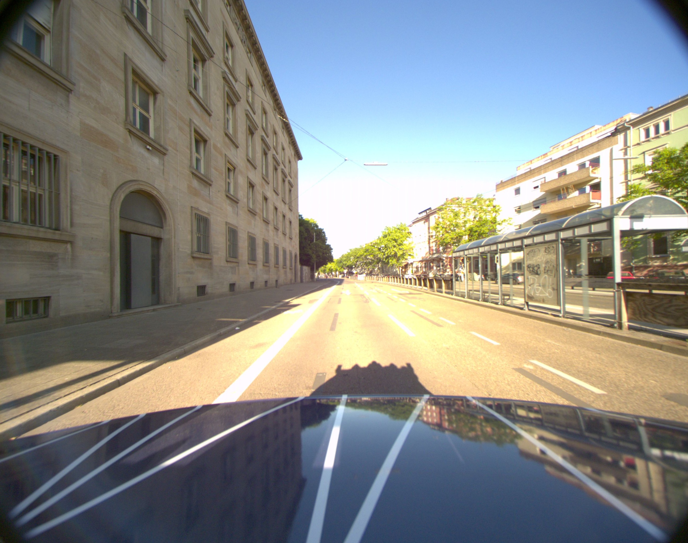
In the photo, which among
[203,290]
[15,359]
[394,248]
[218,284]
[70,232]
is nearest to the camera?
[15,359]

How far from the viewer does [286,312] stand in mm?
10796

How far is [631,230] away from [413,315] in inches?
235

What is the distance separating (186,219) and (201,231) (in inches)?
57.9

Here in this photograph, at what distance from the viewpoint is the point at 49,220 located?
19.7 ft

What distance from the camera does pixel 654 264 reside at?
22.4m

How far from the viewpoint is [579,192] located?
2848 cm

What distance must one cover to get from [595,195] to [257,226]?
115 ft

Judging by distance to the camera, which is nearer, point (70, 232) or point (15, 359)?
point (15, 359)

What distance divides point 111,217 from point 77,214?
36.1 inches

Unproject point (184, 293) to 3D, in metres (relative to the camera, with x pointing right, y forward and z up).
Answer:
(-7.34, 11.01, -0.89)

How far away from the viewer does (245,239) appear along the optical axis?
17813mm

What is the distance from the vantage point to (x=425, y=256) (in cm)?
6032

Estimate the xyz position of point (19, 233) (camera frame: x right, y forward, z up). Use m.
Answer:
(-7.30, 5.42, 0.90)

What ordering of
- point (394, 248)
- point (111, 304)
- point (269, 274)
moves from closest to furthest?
point (111, 304) < point (269, 274) < point (394, 248)

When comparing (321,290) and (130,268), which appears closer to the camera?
(130,268)

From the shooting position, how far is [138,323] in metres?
7.60

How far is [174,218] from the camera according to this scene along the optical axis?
34.3 ft

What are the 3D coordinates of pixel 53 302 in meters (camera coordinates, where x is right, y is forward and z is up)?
(-7.39, 6.12, -0.71)

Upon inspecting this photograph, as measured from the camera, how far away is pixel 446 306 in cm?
1119

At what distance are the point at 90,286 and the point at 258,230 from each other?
14.0m

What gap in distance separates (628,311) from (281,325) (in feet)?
29.2

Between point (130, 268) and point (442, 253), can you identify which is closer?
point (130, 268)
